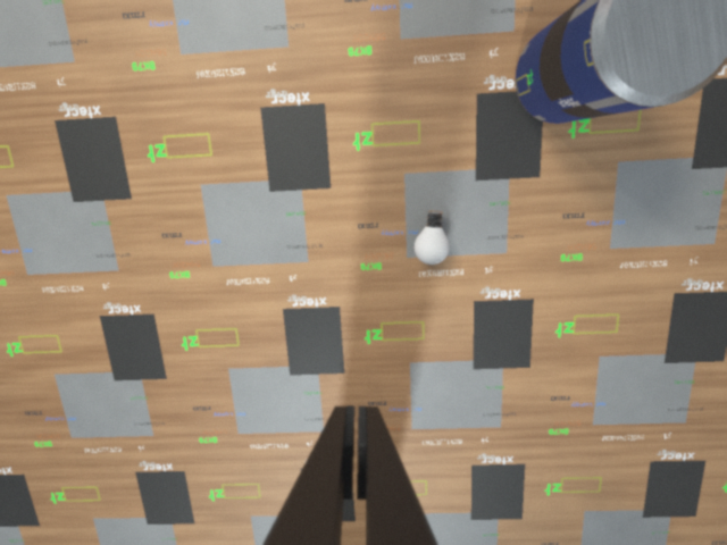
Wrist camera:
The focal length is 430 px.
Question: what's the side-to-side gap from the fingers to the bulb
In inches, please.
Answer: right by 2.1 in

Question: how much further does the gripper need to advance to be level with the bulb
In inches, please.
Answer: 7.9 in

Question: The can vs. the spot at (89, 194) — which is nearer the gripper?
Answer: the can

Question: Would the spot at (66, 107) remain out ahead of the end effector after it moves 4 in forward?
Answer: yes

